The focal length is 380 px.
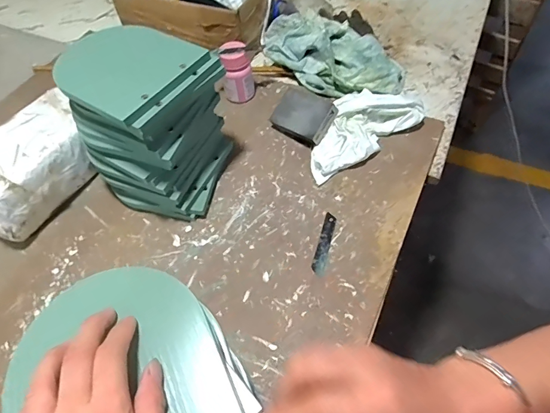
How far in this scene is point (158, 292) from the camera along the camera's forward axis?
11.92 inches

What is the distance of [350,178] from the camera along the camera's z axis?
62.2 cm

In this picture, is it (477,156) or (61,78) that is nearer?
(61,78)

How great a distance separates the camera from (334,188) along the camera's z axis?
609mm

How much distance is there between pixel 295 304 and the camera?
19.85 inches

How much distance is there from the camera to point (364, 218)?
572mm

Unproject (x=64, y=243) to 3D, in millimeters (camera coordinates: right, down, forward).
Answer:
(-324, 57, 589)

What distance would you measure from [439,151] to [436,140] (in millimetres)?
18

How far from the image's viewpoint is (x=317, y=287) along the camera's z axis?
51.4cm

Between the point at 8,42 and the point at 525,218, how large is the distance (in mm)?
1871

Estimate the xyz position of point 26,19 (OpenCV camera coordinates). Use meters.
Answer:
(-0.655, -0.491, 1.006)

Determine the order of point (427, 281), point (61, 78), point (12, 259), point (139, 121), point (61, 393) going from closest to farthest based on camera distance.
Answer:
point (61, 393), point (139, 121), point (61, 78), point (12, 259), point (427, 281)

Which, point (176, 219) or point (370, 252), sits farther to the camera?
point (176, 219)

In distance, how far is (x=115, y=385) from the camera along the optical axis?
0.231 m

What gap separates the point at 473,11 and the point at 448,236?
835 millimetres

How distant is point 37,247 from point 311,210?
0.426 m

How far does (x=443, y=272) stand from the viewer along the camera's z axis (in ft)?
4.658

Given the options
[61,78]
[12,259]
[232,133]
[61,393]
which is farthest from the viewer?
[232,133]

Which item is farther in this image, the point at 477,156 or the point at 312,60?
the point at 477,156

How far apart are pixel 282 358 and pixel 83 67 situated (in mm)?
449

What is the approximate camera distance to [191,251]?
0.563 meters

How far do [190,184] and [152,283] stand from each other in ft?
0.900

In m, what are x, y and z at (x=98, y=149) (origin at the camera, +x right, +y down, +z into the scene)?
(-0.240, -0.078, 0.522)
